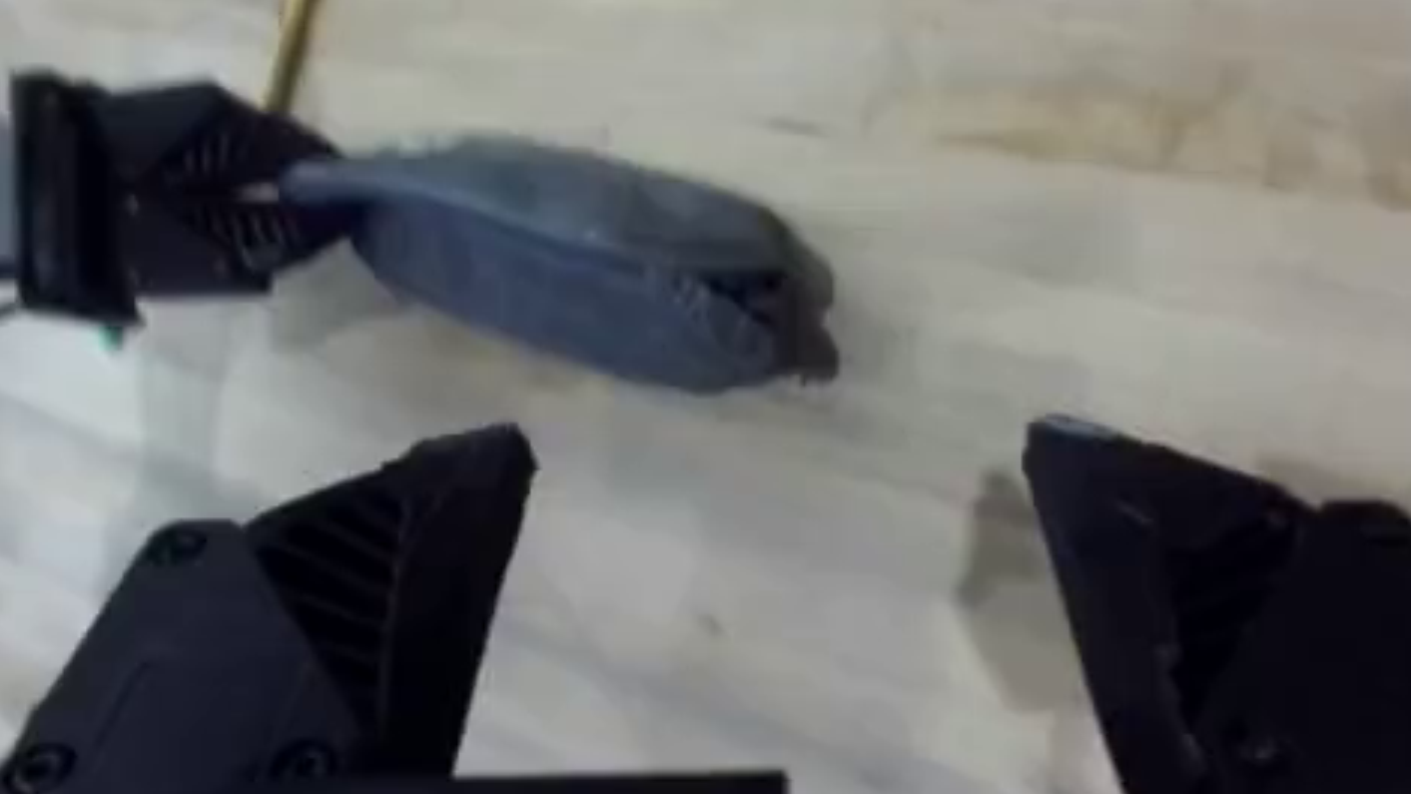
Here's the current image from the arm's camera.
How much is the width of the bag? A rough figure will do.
It's about 8 cm across.
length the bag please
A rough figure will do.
Best guess, 23 cm.
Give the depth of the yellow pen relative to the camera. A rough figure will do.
The yellow pen sits about 59 cm away.
